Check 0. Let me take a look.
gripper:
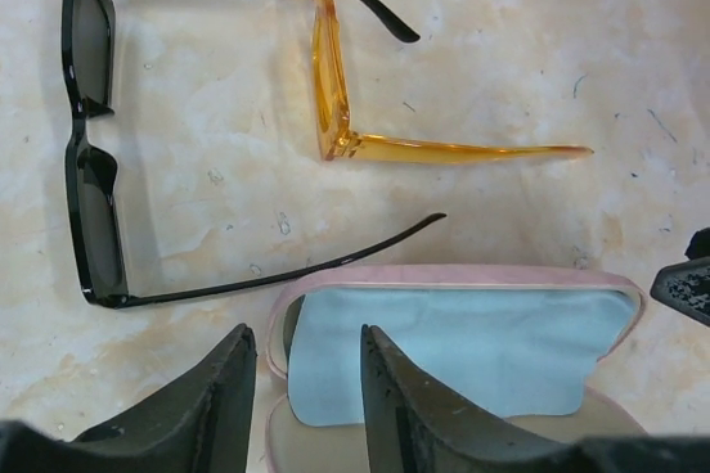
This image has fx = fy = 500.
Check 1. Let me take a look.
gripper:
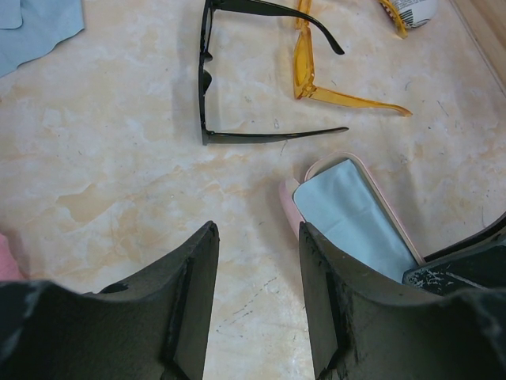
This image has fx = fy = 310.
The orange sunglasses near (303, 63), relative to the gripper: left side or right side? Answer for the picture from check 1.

right

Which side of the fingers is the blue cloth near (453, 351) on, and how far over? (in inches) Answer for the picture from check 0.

2.5 right

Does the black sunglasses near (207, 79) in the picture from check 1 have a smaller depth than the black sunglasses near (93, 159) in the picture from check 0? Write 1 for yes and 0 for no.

0

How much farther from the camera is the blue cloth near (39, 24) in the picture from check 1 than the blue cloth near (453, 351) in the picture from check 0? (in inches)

2.0

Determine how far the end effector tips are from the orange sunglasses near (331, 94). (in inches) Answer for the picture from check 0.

4.5

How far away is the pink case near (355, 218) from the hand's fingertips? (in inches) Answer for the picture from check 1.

6.3

